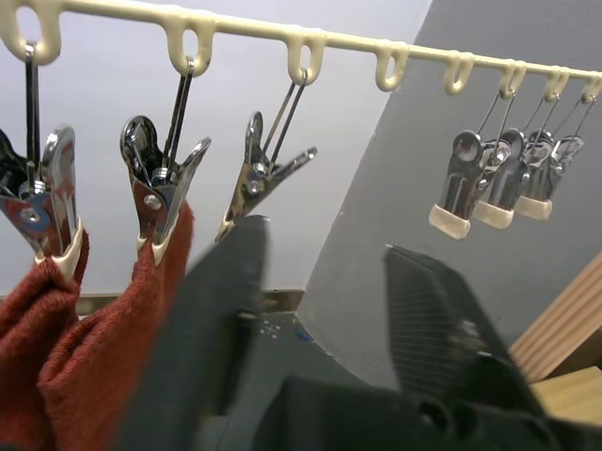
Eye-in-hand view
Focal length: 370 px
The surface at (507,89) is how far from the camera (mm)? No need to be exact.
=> 218 millimetres.
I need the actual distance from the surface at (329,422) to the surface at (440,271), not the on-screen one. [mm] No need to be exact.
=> 50 millimetres.
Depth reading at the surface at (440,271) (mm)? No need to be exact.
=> 83 millimetres.
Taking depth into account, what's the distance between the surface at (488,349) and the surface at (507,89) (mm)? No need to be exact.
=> 206 millimetres.
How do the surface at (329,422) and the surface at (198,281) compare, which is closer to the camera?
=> The surface at (329,422).
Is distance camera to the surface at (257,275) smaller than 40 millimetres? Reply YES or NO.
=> NO.
